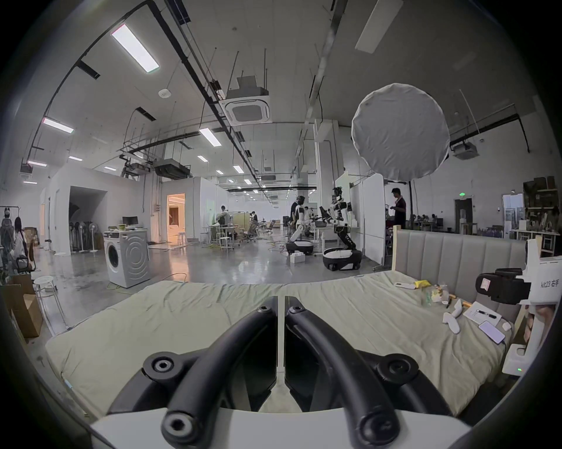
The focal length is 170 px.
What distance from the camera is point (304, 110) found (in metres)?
5.18

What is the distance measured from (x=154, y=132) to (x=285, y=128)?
575.3 centimetres

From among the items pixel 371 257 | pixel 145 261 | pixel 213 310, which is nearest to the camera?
pixel 213 310

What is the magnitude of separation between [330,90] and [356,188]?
128.65 inches

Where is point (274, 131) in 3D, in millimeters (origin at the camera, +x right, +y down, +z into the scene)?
(-292, -4144, 6586)

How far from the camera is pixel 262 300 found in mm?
894

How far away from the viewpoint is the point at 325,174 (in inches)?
236.84

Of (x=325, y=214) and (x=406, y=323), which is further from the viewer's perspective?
(x=325, y=214)

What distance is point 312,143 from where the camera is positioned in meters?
6.77

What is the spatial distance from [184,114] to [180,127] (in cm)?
72.4

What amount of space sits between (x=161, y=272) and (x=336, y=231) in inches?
137.27

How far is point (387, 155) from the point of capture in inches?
44.08

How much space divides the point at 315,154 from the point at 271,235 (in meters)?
3.93

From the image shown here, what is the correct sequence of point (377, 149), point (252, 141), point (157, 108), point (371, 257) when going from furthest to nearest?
1. point (252, 141)
2. point (157, 108)
3. point (371, 257)
4. point (377, 149)

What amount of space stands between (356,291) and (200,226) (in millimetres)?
6799

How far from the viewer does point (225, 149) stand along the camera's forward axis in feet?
22.45

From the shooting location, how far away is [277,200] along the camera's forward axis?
24.262 ft

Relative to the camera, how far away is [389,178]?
49.37 inches

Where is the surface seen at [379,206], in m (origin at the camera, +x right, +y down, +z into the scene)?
(1.802, -0.348, 2.705)

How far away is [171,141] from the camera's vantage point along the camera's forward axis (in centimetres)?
420.3

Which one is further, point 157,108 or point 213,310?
point 157,108

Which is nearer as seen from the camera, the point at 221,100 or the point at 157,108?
the point at 221,100

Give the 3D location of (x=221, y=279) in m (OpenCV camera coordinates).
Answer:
(-1.026, 0.928, 2.660)
